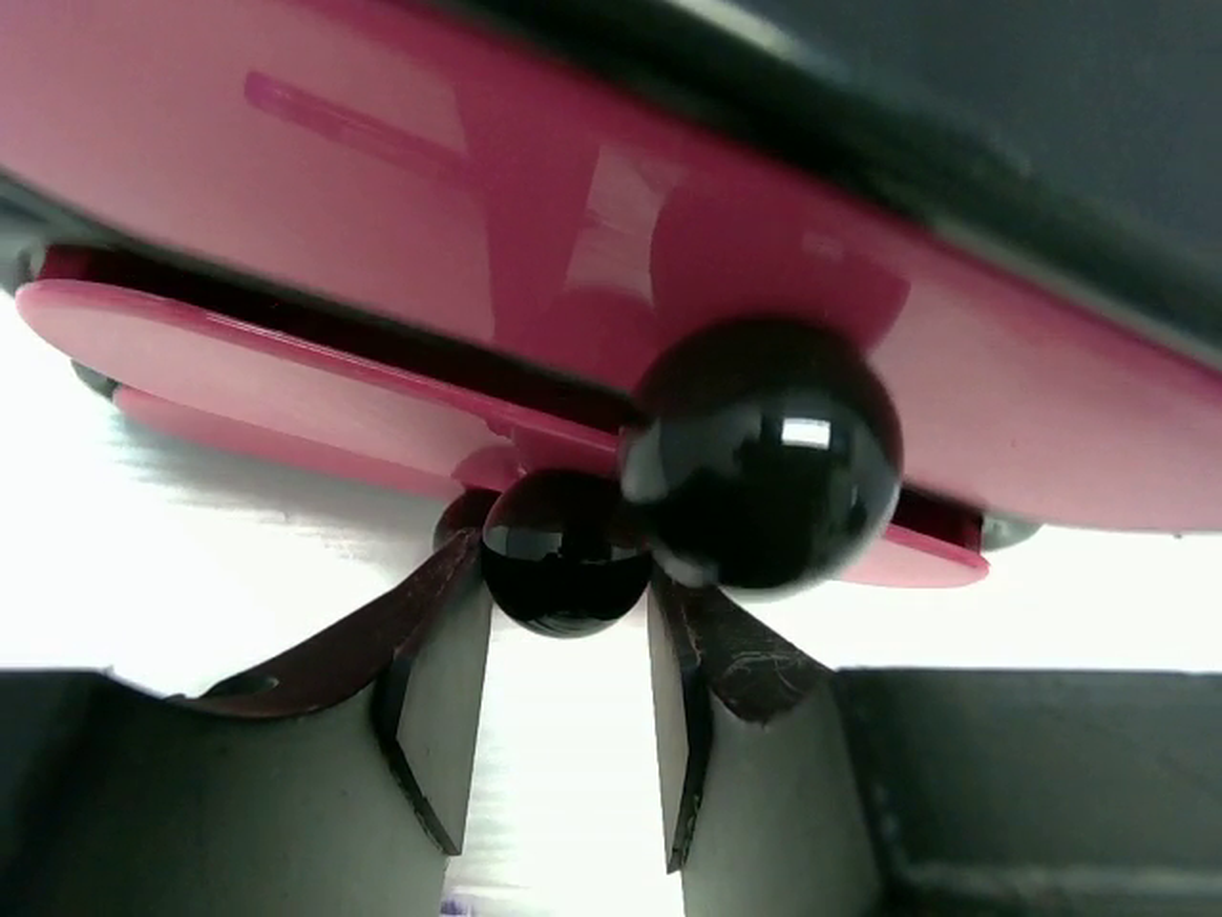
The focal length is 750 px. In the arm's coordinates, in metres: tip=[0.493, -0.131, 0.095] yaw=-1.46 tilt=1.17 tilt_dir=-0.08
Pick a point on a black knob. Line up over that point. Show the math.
Black knob: at (760, 467)
Going straight down, the gripper lands at: (569, 550)
Offset right in the image ≈ -0.011 m, ignoring height (the point only appears right of the landing spot because of the viewpoint)
Offset up in the image ≈ -0.003 m
Image right, in the arm's axes = (cos(yaw), sin(yaw)) = (cos(-1.46), sin(-1.46)) = (0.111, -0.994)
Image up, in the arm's axes = (-sin(yaw), cos(yaw)) = (0.994, 0.111)
Move = offset right * image right + offset up * image up = -0.011 * (0.111, -0.994) + (-0.003) * (0.994, 0.111) = (-0.004, 0.011) m
New position = tip + move = (0.493, -0.131) + (-0.004, 0.011) = (0.489, -0.120) m
Length of the move = sqrt((-0.004)^2 + 0.011^2) = 0.012 m
Lined up already (within 0.02 m)? 0.012 < 0.02, so yes
